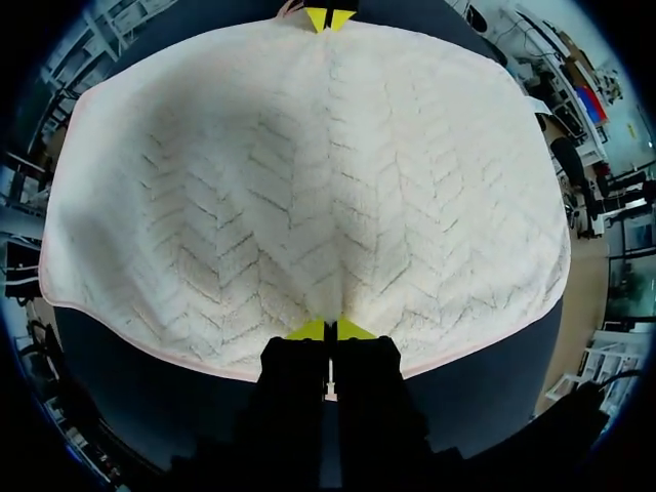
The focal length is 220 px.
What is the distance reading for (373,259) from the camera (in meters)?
0.12

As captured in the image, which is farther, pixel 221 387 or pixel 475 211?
pixel 475 211

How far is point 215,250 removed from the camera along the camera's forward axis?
11.6cm

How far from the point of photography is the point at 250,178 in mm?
123

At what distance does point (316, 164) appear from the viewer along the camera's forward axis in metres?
0.13

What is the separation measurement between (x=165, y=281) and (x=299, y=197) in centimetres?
10.6

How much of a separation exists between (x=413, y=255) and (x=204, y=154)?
157 millimetres

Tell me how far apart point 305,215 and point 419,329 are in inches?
3.84

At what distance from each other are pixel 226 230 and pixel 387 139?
0.12 metres

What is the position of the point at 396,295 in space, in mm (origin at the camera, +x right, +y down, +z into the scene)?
(37, 30, 120)

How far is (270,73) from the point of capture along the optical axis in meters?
0.14

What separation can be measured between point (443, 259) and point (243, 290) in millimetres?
123

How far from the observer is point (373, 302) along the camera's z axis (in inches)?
4.65

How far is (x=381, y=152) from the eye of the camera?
0.13 meters

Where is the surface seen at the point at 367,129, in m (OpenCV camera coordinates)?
(0.024, -0.080, 0.135)

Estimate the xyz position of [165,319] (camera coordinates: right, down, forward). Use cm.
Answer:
(-11.4, 5.1, 10.7)

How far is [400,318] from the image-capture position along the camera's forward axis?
118mm

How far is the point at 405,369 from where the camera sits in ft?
0.38

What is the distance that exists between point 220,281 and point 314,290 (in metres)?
0.06
